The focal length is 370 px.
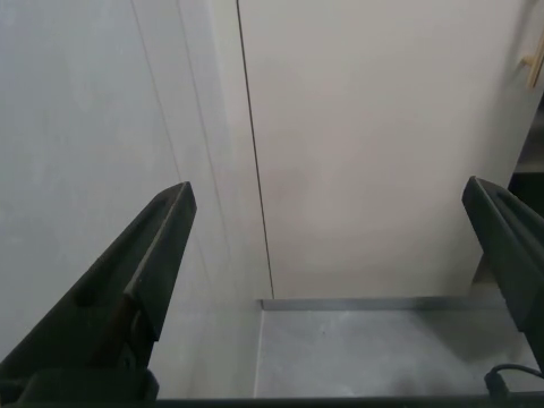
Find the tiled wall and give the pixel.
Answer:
(56, 113)

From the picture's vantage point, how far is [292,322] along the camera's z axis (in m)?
0.839

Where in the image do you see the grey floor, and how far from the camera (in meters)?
(363,340), 0.799 meters

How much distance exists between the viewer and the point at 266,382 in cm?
74.0

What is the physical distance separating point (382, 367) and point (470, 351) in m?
0.204

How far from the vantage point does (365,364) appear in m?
0.759

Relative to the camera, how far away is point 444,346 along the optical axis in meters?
0.776

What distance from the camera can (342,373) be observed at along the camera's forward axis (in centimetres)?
74.7

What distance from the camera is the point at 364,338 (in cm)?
80.3

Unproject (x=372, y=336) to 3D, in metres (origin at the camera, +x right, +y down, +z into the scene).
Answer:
(0.227, 0.298, 0.807)

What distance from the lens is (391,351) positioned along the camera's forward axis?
2.542ft

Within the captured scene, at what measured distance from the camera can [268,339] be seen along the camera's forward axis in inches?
31.77

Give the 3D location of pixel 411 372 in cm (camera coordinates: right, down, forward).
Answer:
(29.3, 35.3, 73.8)
